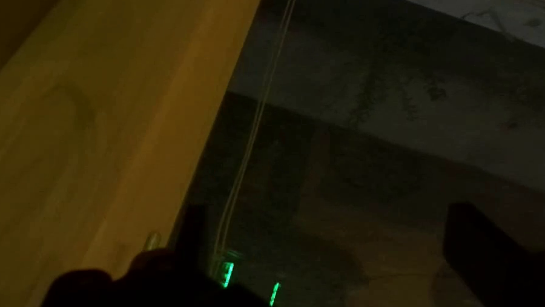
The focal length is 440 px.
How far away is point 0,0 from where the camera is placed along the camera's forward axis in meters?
0.368

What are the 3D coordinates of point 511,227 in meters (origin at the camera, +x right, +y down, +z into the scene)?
(0.234, 0.073, 0.451)

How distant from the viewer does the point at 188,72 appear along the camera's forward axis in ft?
1.293

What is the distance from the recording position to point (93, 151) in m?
0.310

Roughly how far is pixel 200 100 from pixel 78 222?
0.152 metres

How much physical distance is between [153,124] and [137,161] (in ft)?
0.121

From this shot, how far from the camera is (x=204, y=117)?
0.378 m

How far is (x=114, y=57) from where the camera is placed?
1.173 feet

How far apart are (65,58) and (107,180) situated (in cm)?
10.8

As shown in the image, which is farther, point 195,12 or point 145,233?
point 195,12

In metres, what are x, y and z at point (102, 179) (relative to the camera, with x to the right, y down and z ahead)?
(-0.119, 0.018, 0.305)

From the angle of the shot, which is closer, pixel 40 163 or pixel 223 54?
pixel 40 163

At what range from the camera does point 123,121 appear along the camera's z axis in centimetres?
33.4

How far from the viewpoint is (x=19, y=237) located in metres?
0.262

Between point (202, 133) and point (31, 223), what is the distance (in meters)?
0.149

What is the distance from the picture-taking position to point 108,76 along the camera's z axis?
0.347 metres

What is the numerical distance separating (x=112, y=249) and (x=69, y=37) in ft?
0.581

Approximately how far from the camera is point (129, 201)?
308 mm

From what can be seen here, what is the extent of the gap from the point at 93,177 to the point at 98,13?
155 millimetres

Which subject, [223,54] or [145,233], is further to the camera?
[223,54]

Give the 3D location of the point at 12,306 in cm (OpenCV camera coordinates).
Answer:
(-14.9, 8.7, 24.4)
